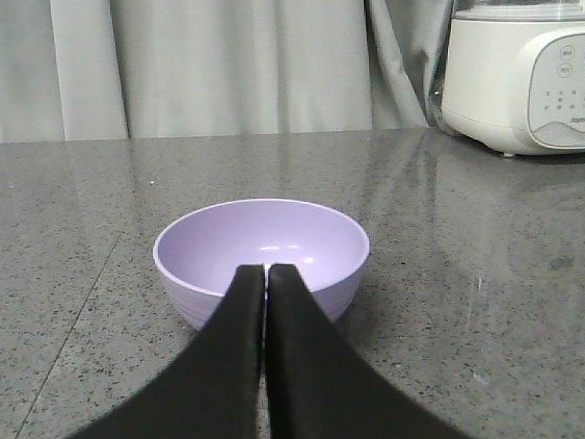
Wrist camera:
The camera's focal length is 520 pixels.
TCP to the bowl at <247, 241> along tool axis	23.6 cm
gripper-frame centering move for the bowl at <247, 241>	1.2 cm left, 11.3 cm down
